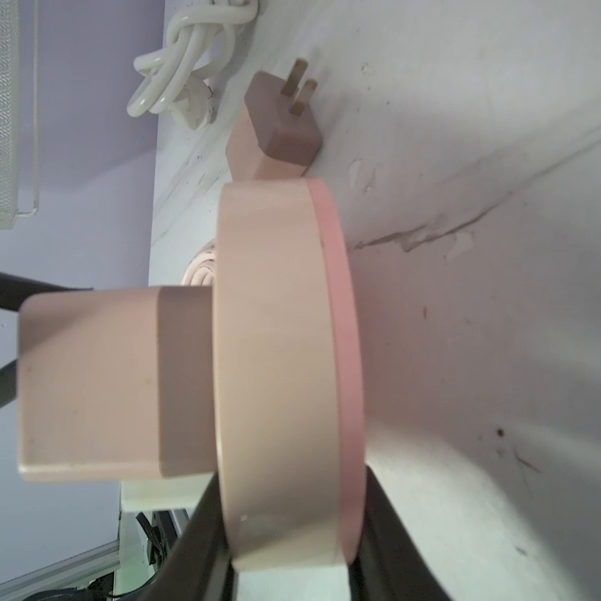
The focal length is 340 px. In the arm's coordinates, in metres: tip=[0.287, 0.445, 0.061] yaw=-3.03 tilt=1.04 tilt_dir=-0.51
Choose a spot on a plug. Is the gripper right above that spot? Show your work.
Plug: at (274, 142)
Where the gripper would land: (396, 450)
Offset right in the picture ≈ -0.042 m
Offset up in the picture ≈ 0.114 m
Picture right, in the arm's axes = (cos(yaw), sin(yaw)) = (cos(-3.03), sin(-3.03)) = (-0.994, -0.111)
Picture up, in the arm's axes = (-sin(yaw), cos(yaw)) = (0.111, -0.994)
Move = offset right × picture right + offset up × picture up = -0.042 × (-0.994, -0.111) + 0.114 × (0.111, -0.994) = (0.054, -0.109) m
Goal = tip + move = (0.287, 0.445) + (0.054, -0.109) = (0.341, 0.336) m
Distance to move = √(0.054² + (-0.109)²) = 0.122 m
Lined up (within 0.02 m)? 0.122 ≥ 0.02, so no
